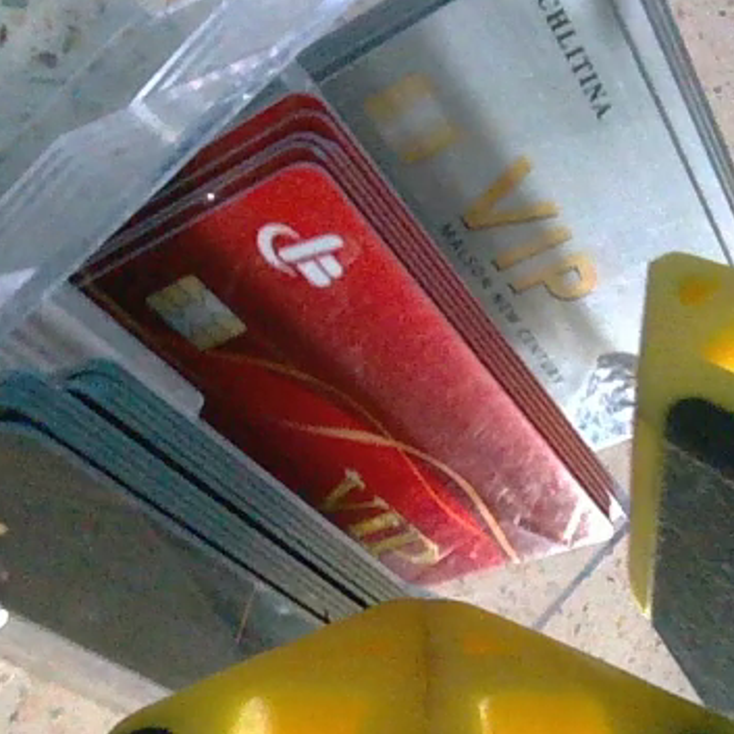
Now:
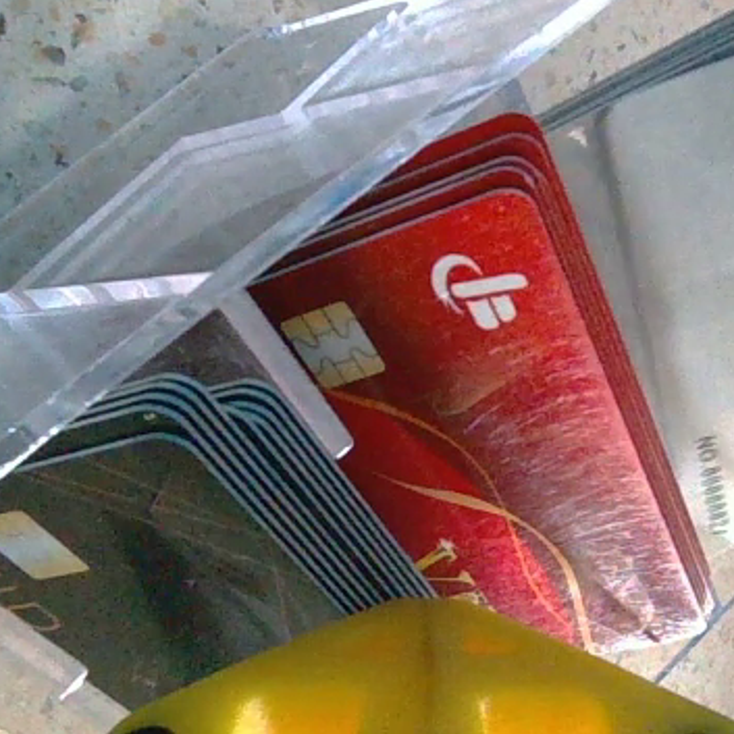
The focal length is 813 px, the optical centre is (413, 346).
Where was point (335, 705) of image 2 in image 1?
on the gripper
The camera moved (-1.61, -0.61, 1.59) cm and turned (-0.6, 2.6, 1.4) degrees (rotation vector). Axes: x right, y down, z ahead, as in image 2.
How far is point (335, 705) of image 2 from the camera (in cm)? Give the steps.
Same point in image 1: it moves with the camera, so can't triangulate
Depth by eye ≈ 7.1 cm
